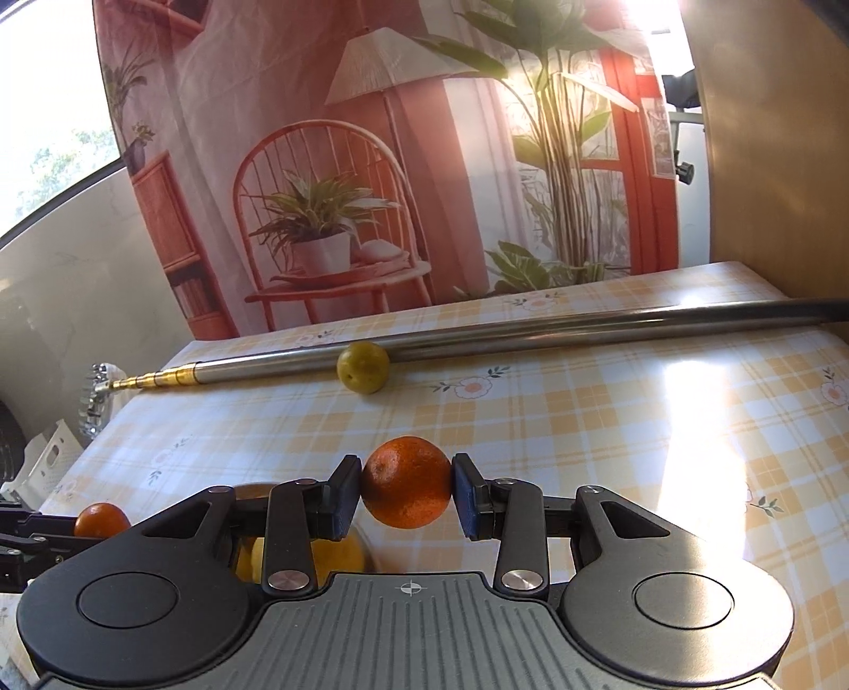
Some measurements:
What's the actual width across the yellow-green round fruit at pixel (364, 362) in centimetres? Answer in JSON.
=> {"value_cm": 4.6}
